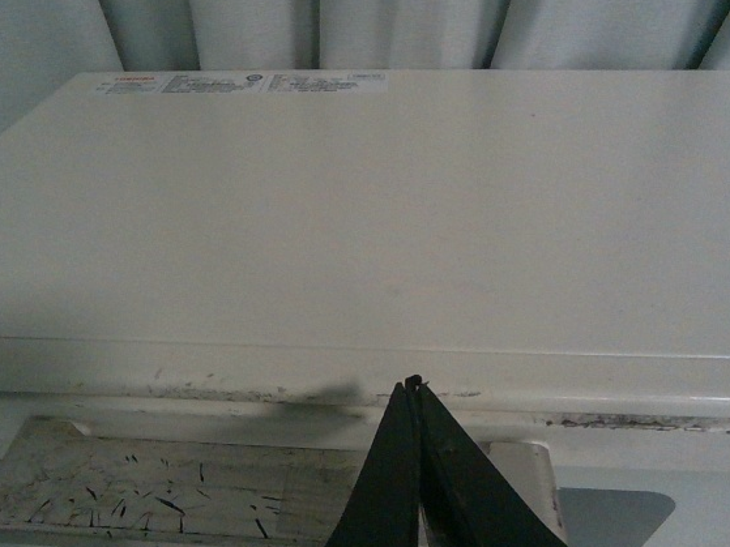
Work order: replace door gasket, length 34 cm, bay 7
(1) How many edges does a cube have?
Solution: A cube has twelve edges.
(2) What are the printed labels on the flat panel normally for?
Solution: giving product information
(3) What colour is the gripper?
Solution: The gripper is black.
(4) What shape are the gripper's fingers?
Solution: long, tapering to a point
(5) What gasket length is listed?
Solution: 34 cm
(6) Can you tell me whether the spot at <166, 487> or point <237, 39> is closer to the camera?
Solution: spot at <166, 487>
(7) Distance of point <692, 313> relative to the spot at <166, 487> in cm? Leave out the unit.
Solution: 15.0
